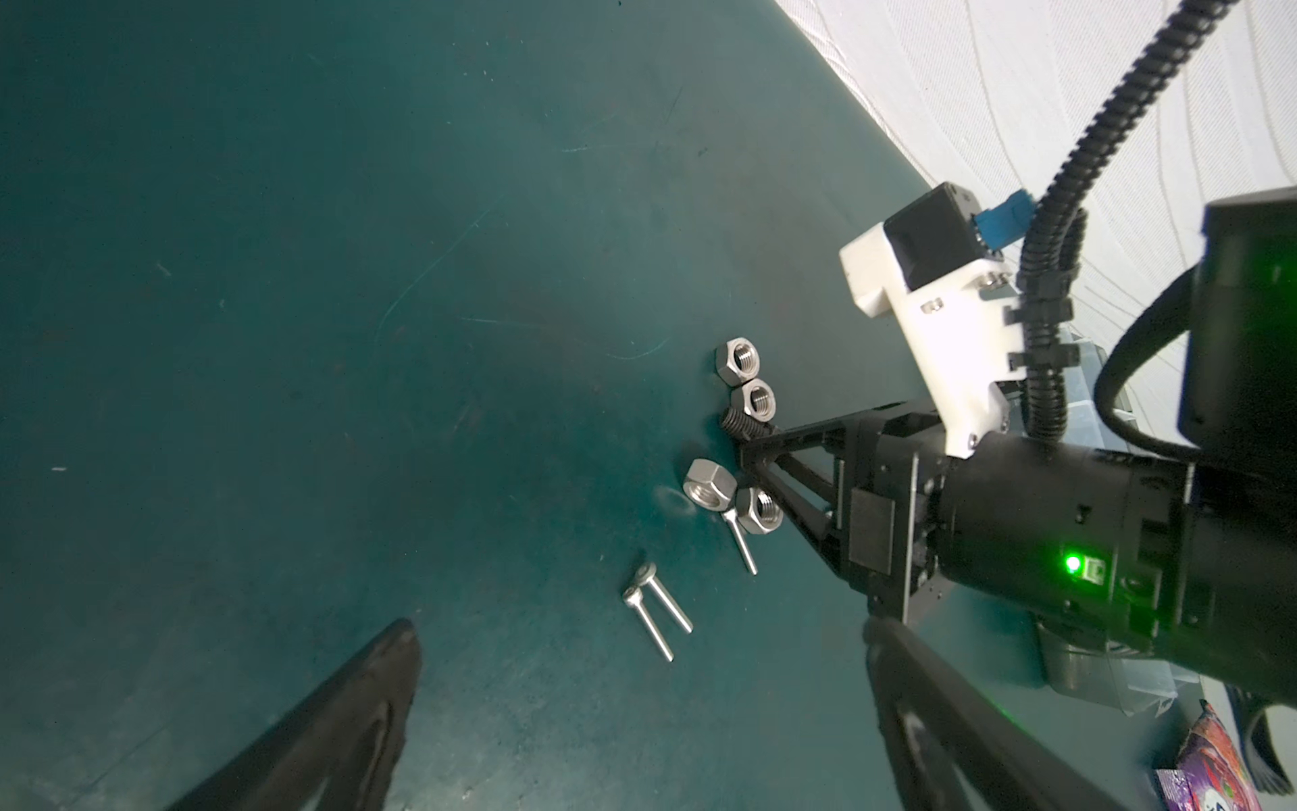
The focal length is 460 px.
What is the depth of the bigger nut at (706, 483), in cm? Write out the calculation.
Physical size: about 2.4 cm
Edge pixels: (686, 473), (733, 497)
Size in pixels = sqrt((733 - 686)^2 + (497 - 473)^2) = 53 px
Depth = focal length * physical size / size in pixels = 460 * 2.4 / 53 = 20.8 cm
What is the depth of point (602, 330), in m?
0.23
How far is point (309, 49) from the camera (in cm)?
18.8
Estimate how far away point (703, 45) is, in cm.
33.1
